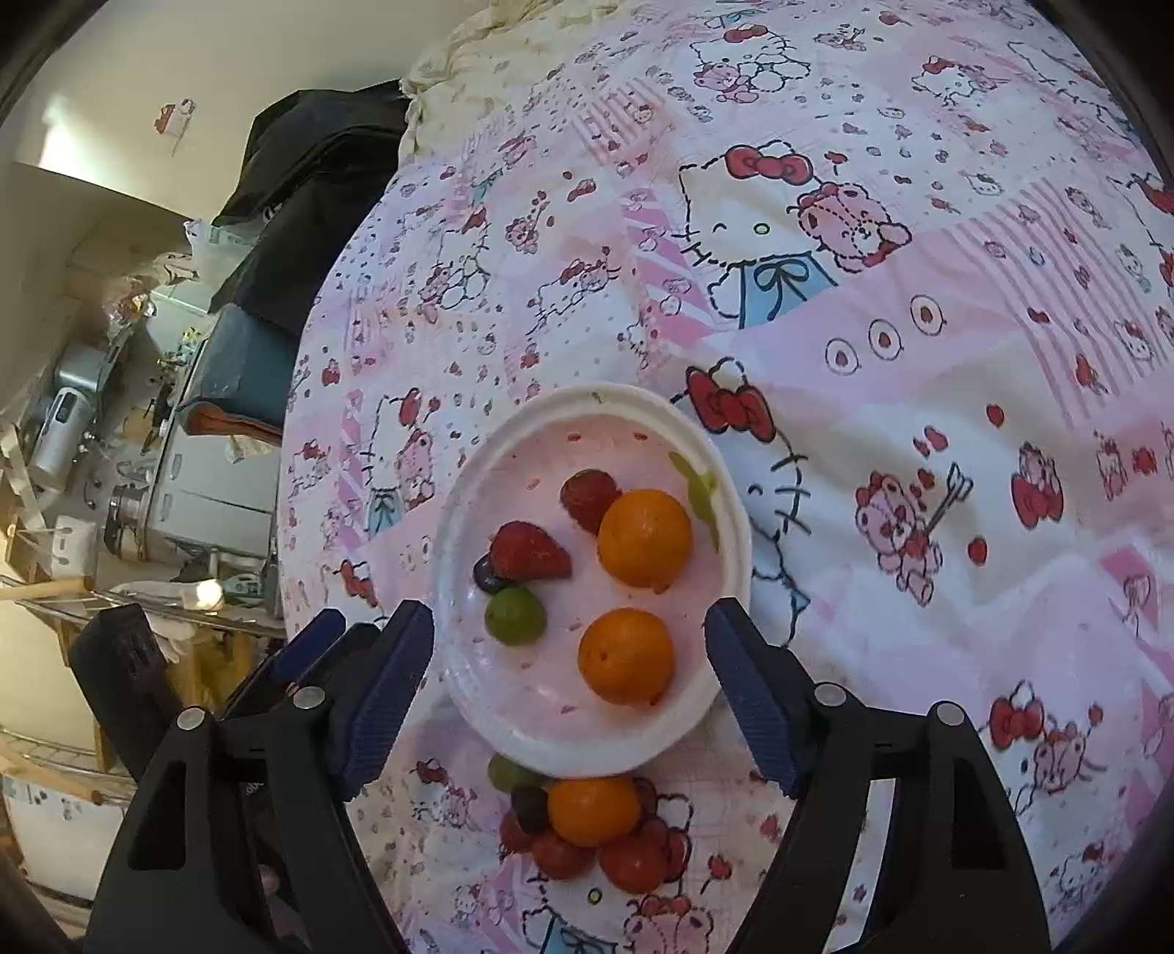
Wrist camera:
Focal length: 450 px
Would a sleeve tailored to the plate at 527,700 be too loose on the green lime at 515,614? Yes
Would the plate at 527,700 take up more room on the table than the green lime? Yes
